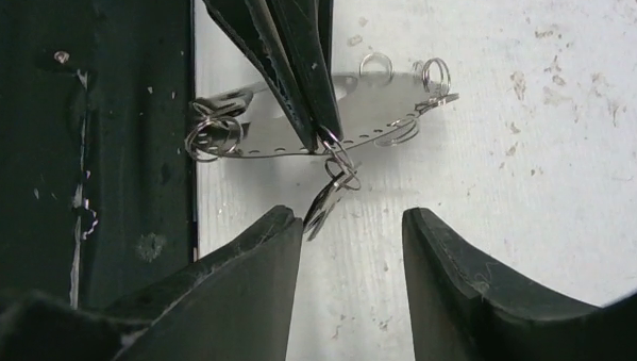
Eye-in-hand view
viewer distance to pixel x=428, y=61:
13in
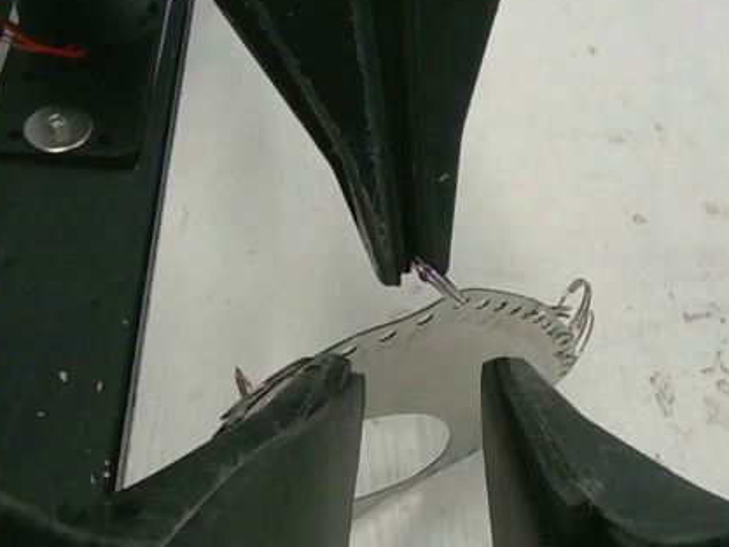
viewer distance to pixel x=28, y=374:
12in
